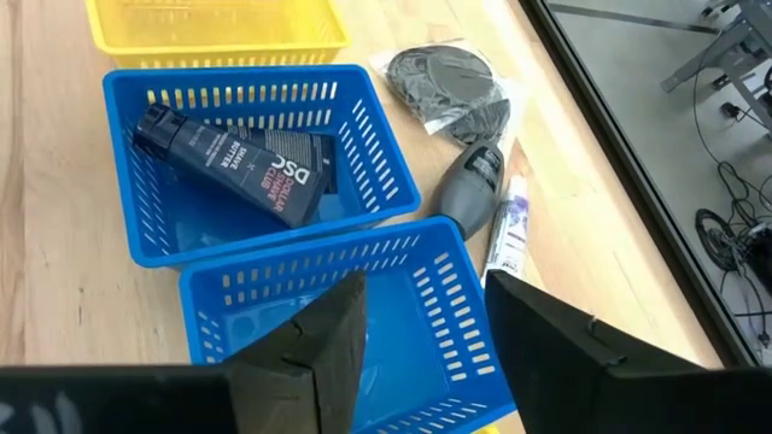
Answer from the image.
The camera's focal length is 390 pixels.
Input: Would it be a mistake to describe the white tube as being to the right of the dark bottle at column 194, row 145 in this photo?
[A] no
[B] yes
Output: A
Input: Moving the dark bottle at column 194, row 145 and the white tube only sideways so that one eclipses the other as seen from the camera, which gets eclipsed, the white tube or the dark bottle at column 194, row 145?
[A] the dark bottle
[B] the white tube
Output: B
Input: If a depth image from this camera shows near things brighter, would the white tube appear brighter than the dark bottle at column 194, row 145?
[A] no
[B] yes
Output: A
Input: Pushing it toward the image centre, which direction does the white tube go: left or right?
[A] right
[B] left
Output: B
